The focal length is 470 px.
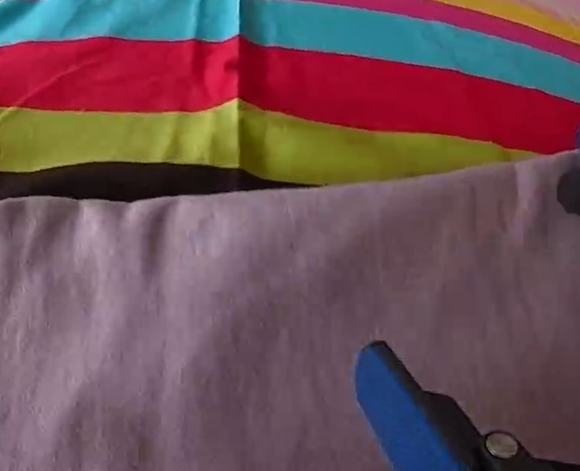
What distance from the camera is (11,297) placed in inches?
4.94

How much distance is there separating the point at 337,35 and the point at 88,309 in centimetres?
22.5

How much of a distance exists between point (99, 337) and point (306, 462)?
6.9 cm

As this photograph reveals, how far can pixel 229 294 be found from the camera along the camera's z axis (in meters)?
0.140

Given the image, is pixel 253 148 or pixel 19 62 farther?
pixel 19 62

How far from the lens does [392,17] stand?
304 millimetres

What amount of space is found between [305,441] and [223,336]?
0.039 meters

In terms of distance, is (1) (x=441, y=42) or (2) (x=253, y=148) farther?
(1) (x=441, y=42)

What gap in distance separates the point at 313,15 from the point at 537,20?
247mm

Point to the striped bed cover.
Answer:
[174,63]

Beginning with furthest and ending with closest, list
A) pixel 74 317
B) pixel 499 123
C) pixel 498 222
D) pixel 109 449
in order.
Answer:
pixel 499 123 → pixel 498 222 → pixel 74 317 → pixel 109 449

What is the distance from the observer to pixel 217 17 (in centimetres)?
26.6

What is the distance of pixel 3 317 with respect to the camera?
121 mm

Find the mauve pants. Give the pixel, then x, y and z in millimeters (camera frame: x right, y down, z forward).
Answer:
(144,329), at (-42, 28, 130)

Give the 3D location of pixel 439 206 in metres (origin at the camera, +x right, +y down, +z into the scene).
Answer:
(0.058, -0.011, 0.174)

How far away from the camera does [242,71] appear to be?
0.765 ft

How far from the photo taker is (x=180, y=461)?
0.362 feet

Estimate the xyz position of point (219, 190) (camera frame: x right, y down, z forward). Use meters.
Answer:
(-0.027, -0.017, 0.176)

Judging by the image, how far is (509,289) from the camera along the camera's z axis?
16.7 cm
